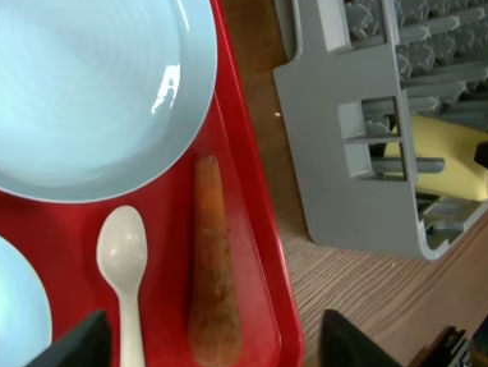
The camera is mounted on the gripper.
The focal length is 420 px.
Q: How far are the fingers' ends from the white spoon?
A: 16.8 centimetres
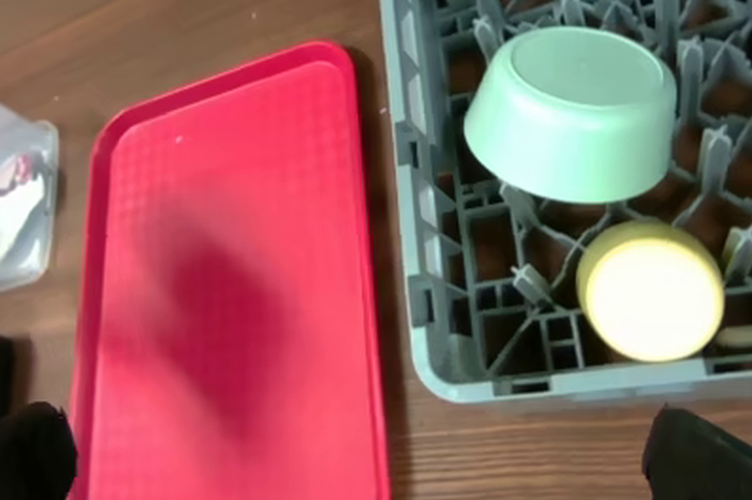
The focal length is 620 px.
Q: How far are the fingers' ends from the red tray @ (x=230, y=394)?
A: 41.8 centimetres
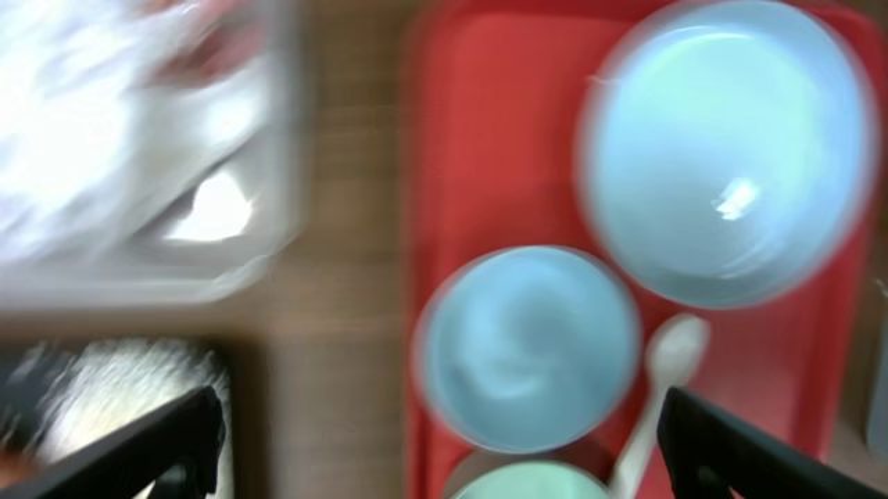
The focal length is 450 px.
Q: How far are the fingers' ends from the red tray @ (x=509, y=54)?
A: 23.0 centimetres
